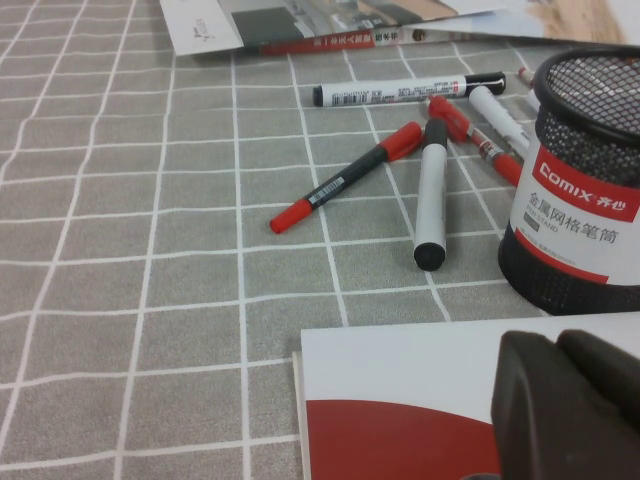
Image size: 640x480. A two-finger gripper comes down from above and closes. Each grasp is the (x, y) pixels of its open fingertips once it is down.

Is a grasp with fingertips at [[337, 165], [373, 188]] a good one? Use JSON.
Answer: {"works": true}

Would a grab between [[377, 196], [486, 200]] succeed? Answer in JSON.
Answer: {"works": false, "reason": "blocked"}

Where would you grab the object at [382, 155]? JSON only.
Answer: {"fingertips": [[320, 170], [466, 178]]}

